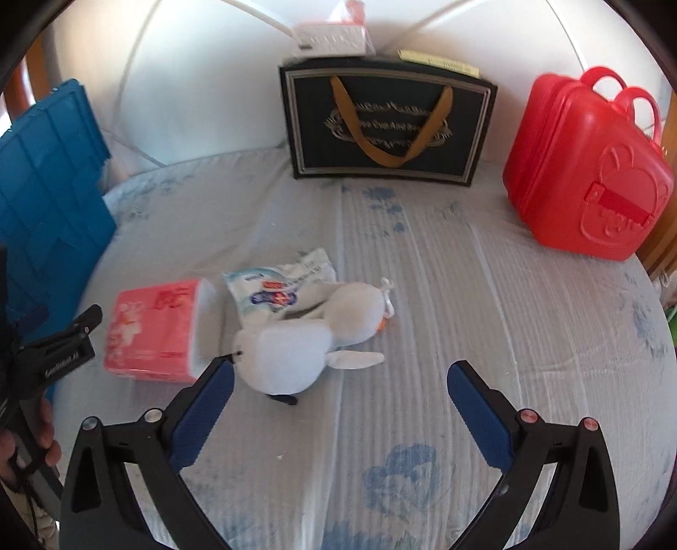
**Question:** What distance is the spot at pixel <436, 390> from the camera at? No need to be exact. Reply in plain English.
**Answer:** Approximately 0.20m.

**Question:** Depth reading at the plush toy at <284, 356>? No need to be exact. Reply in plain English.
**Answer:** Approximately 0.17m.

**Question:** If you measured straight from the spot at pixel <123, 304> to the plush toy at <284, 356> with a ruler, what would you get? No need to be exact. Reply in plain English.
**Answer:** 0.18m

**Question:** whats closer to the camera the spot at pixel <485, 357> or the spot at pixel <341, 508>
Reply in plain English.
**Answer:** I'd say the spot at pixel <341, 508>.

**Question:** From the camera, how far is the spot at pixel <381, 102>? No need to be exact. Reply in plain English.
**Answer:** 0.26m, roughly.

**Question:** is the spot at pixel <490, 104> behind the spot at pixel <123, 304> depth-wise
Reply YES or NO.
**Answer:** YES.

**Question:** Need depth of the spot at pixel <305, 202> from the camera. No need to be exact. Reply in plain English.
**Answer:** I'd say 0.33m.

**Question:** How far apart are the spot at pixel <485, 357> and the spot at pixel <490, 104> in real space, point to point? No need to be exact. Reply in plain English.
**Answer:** My estimate is 0.31m.

